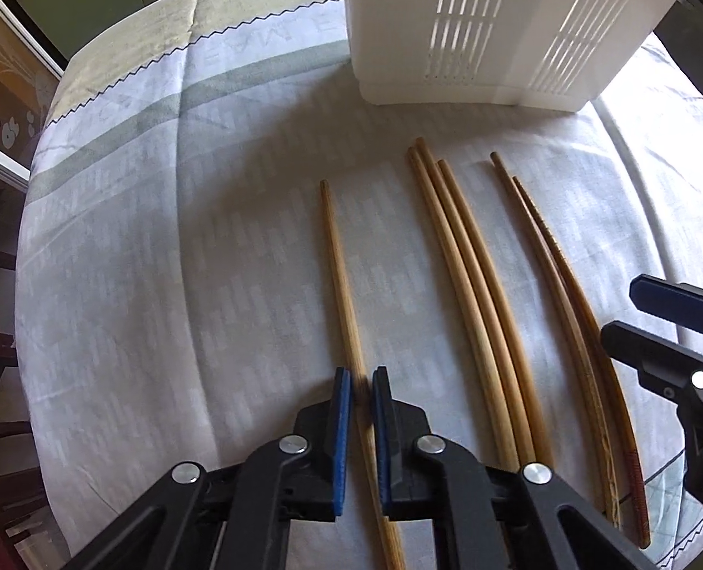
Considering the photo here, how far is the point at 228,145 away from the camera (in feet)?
0.504

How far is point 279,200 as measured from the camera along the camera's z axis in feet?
0.478

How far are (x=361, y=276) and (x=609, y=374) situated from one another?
0.125 meters

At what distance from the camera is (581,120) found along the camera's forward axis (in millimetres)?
149

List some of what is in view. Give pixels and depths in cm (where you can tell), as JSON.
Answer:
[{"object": "pale checked tablecloth", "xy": [167, 264], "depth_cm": 14.3}, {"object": "white slotted utensil holder", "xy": [518, 15]}, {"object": "single light chopstick", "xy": [342, 287], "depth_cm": 13.5}]

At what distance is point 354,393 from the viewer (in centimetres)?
12.7

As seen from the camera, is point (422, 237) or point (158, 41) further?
point (158, 41)

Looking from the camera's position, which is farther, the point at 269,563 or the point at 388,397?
the point at 388,397

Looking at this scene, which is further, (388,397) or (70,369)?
(70,369)

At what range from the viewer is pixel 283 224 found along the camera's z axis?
14.3 centimetres

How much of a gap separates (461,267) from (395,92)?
3.50 inches

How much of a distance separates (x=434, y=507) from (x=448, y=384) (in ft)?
0.221

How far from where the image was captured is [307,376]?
13.1 cm

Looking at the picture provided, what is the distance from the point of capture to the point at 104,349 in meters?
0.136

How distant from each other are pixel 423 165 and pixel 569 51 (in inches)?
3.64

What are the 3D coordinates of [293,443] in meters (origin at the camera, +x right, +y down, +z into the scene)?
(-0.015, 0.040, 0.079)

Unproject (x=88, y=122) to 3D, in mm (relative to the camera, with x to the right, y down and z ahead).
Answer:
(-187, -116, 168)

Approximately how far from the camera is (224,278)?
0.459ft
